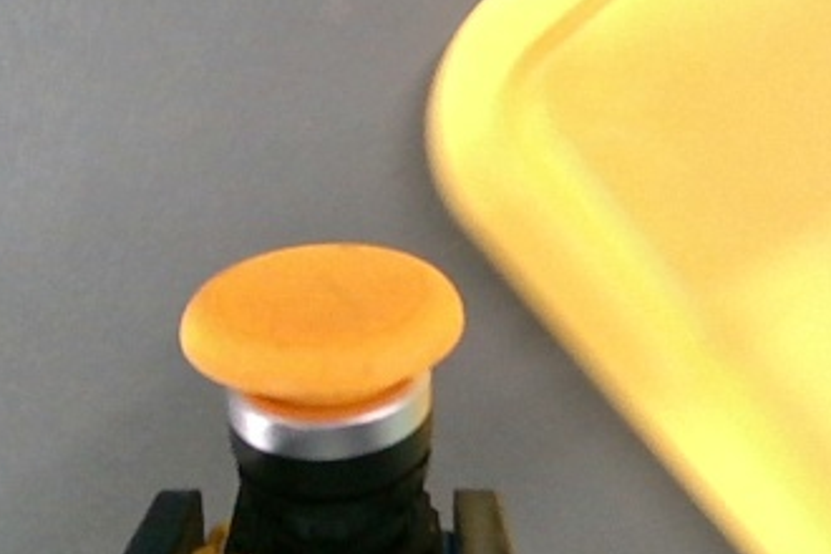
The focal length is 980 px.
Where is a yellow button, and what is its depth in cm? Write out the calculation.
Pixel: (321, 328)
Opposite edges: (179, 340), (464, 323)
Size in pixels = √((464 - 179)² + (340 - 323)²) = 286 px
Physical size ≈ 3.8 cm
Distance = focal length · physical size / size in pixels = 980 · 3.8 / 286 = 13.0 cm
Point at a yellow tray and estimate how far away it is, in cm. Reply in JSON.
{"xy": [817, 185], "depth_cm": 24.8}
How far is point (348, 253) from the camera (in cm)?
14.8
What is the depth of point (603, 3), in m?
0.232
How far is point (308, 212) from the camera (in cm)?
25.4
